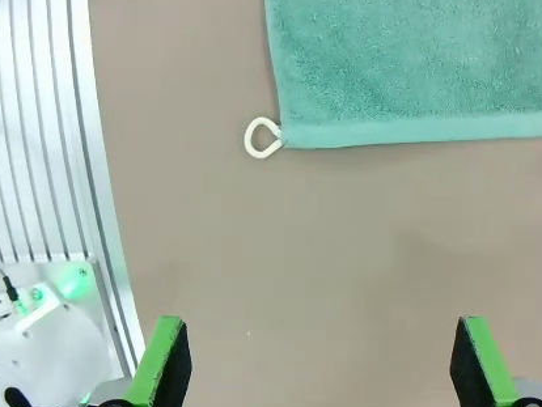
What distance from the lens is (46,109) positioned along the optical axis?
522 mm

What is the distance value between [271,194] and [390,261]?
10.6 centimetres

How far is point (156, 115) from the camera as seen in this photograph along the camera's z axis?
0.359m

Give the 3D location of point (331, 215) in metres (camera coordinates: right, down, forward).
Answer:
(0.046, 0.009, 0.358)

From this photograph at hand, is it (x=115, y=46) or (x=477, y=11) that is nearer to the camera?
(x=477, y=11)

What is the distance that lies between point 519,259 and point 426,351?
0.110 metres

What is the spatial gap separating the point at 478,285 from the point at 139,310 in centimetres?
29.1

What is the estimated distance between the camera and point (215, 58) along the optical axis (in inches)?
13.41

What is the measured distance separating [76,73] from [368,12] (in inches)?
13.82

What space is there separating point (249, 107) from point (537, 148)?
0.221 meters

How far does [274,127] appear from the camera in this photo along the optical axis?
0.348 meters

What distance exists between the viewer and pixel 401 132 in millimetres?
332

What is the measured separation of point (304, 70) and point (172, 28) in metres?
0.107

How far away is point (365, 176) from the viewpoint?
13.62 inches

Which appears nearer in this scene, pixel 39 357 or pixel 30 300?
pixel 39 357

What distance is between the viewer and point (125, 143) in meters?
0.369

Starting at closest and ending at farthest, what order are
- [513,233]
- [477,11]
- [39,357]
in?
[477,11] < [513,233] < [39,357]

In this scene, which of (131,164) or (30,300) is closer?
(131,164)

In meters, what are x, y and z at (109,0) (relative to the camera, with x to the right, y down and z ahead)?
(-0.131, -0.160, 0.340)

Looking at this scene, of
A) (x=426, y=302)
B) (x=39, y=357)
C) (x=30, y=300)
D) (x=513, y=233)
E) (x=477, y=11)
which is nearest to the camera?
(x=477, y=11)

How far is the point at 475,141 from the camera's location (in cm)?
32.6

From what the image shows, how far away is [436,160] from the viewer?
1.098 ft

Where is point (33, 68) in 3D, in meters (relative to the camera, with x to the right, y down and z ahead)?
(-0.291, -0.162, 0.512)
